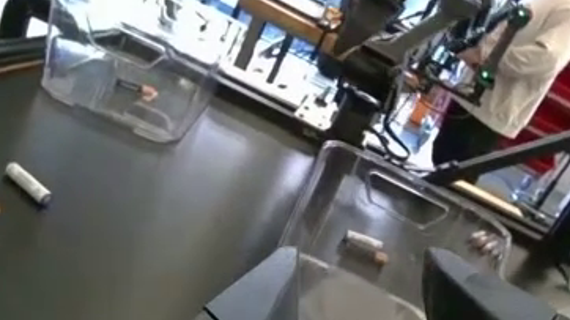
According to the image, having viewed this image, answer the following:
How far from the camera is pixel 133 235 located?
0.365 m

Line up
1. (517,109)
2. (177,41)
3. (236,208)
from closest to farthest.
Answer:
(236,208), (177,41), (517,109)

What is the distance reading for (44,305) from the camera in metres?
0.283

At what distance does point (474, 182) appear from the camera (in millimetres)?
806

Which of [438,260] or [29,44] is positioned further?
[29,44]

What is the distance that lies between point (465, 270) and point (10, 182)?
0.357 meters

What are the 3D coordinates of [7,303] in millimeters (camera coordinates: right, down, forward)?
(-147, 76, 274)

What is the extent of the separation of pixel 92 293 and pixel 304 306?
0.148 meters

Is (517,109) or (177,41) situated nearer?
(177,41)

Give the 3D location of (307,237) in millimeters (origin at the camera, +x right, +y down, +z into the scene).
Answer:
(20, 67, 438)

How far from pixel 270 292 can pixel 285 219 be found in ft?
1.313

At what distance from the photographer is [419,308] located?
1.417 feet

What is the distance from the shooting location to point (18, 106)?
464 mm

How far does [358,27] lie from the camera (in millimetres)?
600

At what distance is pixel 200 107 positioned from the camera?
0.587 metres

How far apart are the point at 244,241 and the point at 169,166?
0.112m

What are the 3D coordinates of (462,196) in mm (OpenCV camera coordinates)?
(273, 56, 767)

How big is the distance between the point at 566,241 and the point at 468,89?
1.275 m

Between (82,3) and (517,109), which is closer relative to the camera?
(82,3)

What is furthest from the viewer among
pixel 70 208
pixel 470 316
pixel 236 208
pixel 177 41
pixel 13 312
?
pixel 177 41

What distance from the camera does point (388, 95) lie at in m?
0.694

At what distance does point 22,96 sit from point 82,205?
17.0 cm

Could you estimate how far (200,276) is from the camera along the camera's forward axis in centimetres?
35.5
